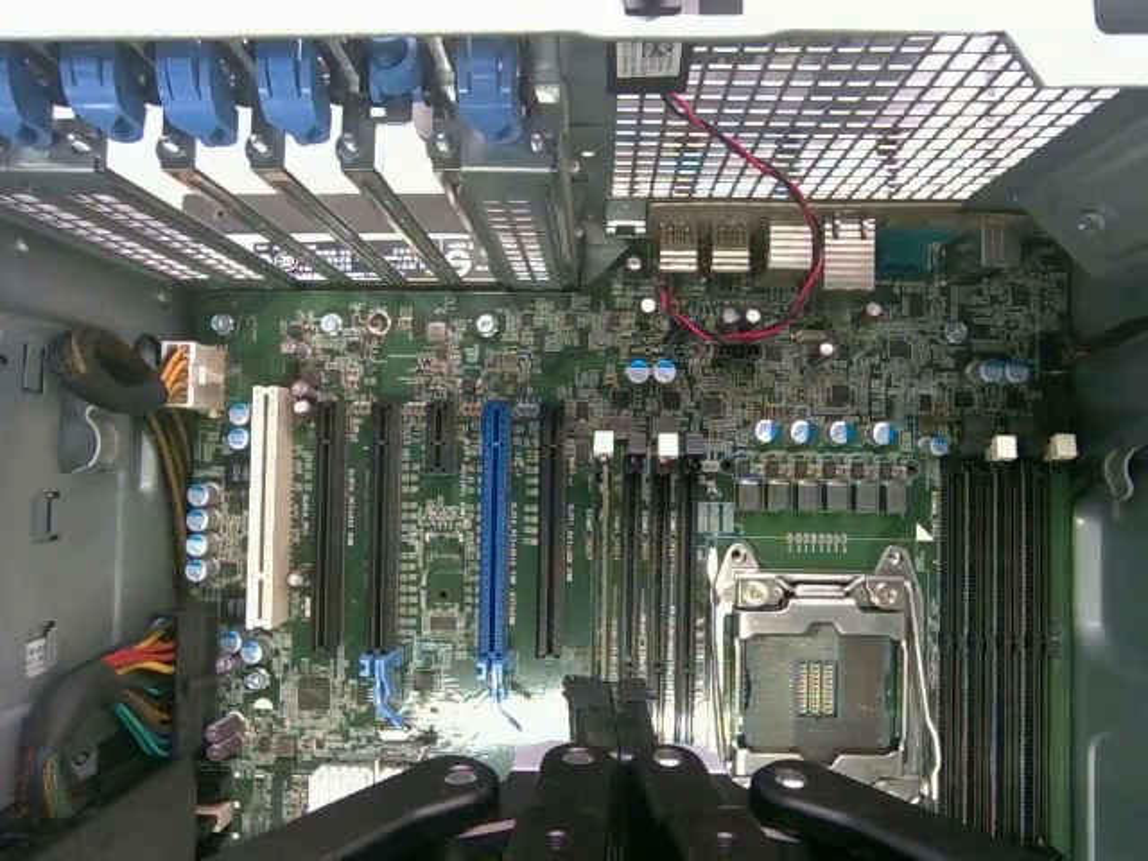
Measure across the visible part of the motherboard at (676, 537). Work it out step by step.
Physical size: about 27.1 cm
Endpoints: (204, 549), (946, 531)
Apparent size = sqrt((946 - 204)^2 + (549 - 531)^2) = 742 px
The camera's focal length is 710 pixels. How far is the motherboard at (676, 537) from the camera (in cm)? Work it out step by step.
Distance from the camera = focal length * physical size / apparent size = 710 * 27.1 / 742 = 25.9 cm
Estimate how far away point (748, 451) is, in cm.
25.7
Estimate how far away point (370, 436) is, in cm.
26.2
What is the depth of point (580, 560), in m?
0.257
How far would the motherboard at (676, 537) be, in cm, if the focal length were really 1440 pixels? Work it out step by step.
Distance from the camera = focal length * physical size / apparent size = 1440 * 27.1 / 742 = 52.6 cm
